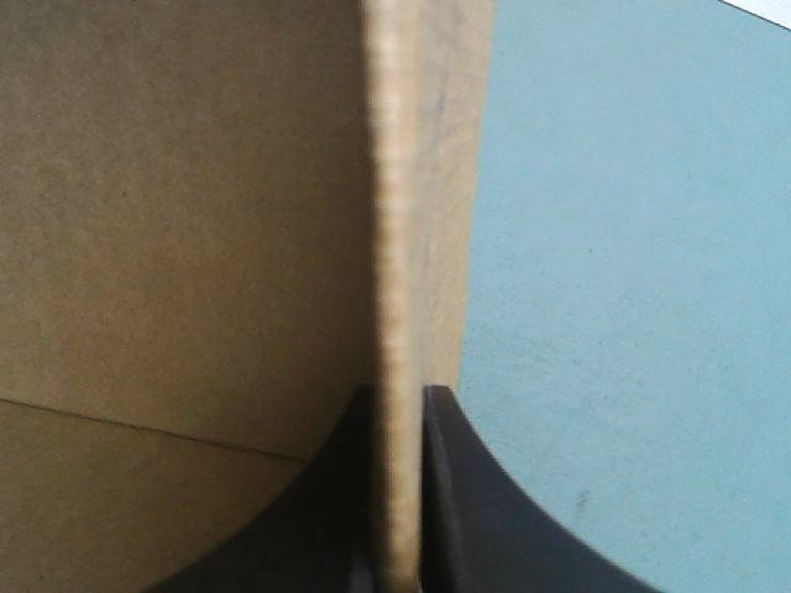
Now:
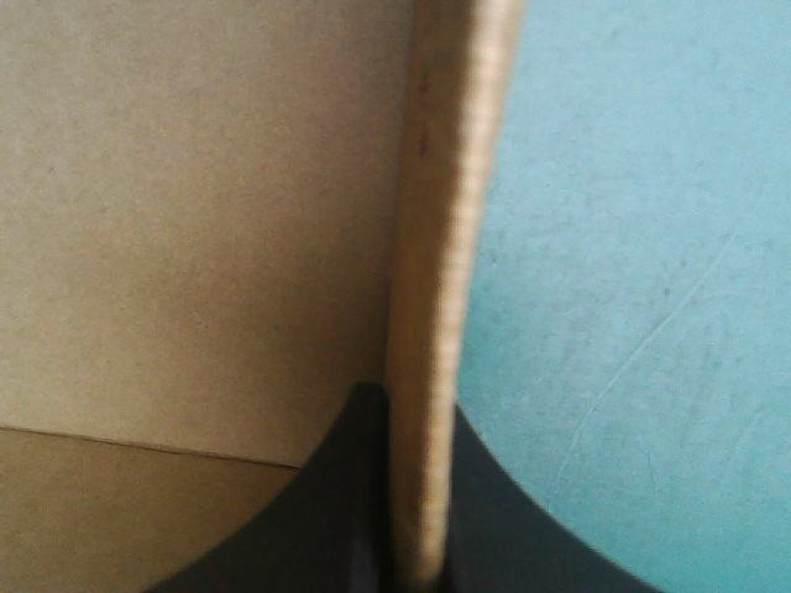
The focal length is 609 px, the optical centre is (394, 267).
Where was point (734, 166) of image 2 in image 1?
[476, 290]
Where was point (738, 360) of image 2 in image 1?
[479, 390]
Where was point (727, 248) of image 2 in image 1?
[472, 331]
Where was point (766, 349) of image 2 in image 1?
[494, 385]
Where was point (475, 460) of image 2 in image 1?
on the gripper
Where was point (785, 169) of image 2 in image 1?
[501, 294]
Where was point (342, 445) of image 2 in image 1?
on the gripper
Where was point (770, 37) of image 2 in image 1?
[493, 232]
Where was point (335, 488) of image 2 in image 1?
on the gripper
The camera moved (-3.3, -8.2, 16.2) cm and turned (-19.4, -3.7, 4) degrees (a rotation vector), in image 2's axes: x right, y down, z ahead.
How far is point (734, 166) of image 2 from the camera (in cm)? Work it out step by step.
Same point in image 1: (476, 290)
Lens distortion: small
Without the rotation = (476, 290) rotated by (19.4, 3.7, -4) degrees = (516, 69)
Disparity in x = 516 - 734 = -218 px
Pixels from centre = 516 - 394 = 122 px
Depth = (focal length * move right - pixels from centre * move ahead) / disparity = (609 * (-3.3) - 122 * 16.2) / (-218) = (-2009.7 - 1976.4) / (-218) = -3986.1 / (-218) = 18.3 cm
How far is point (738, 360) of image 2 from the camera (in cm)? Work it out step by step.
Same point in image 1: (479, 390)
Lens distortion: small
Without the rotation = (479, 390) rotated by (19.4, 3.7, -4) degrees = (520, 174)
Disparity in x = 520 - 738 = -218 px
Pixels from centre = 520 - 394 = 126 px
Depth = (focal length * move right - pixels from centre * move ahead) / disparity = (609 * (-3.3) - 126 * 16.2) / (-218) = (-2009.7 - 2041.2) / (-218) = -4050.9 / (-218) = 18.6 cm
